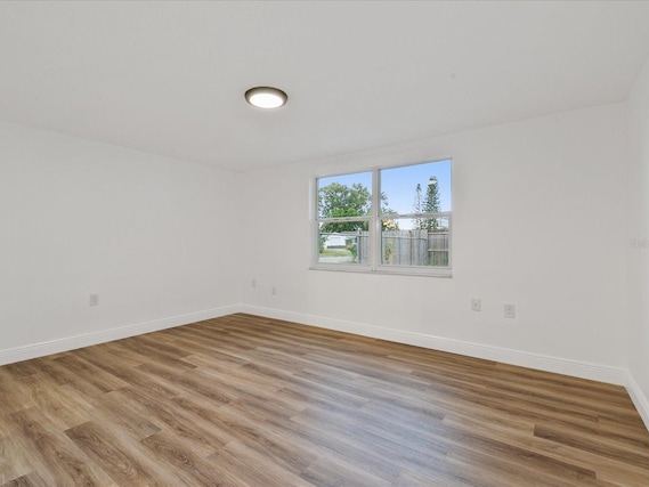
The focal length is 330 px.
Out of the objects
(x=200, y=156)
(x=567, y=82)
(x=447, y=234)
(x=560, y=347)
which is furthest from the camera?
(x=200, y=156)

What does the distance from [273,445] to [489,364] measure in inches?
86.4

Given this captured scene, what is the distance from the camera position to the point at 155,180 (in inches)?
162

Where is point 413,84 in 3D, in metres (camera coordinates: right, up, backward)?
(0.63, 1.13, -2.40)

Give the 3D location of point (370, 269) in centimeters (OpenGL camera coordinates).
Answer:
(55, -32, -411)

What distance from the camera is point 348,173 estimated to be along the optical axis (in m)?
4.28

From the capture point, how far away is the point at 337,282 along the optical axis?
4.25 metres

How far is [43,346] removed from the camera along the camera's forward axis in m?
3.15

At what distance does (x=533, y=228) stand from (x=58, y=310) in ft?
15.2

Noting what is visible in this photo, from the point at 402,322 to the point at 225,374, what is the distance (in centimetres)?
196

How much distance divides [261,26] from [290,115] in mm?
1204

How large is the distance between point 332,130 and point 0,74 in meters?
2.55

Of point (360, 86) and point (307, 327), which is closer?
point (360, 86)

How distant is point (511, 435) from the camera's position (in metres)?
1.98

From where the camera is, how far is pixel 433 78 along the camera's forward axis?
2306 millimetres

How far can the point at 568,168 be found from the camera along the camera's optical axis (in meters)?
2.91

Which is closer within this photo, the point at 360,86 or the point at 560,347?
the point at 360,86

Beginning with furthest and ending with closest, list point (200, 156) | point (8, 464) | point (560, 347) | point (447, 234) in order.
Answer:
point (200, 156) > point (447, 234) > point (560, 347) > point (8, 464)

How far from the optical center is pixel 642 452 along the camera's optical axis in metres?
1.85

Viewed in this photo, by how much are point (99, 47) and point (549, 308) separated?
12.6ft

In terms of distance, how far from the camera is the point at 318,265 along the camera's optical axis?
14.9 feet

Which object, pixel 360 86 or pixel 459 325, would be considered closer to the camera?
pixel 360 86

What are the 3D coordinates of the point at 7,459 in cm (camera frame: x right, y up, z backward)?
(-164, -111, -165)
